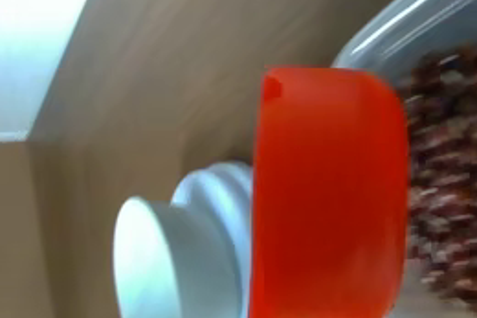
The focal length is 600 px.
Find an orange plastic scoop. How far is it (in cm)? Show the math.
Pixel: (331, 129)
Opposite edges: (252, 245), (404, 255)
Size in pixels = sqrt((404 - 252)**2 + (255 - 245)**2) = 152 px
Physical size ~ 2.6 cm
Depth = focal length * physical size / size in pixels = 600 * 2.6 / 152 = 10.3 cm
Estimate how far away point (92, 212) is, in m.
0.816
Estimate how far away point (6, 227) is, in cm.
114.6
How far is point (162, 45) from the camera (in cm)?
54.0
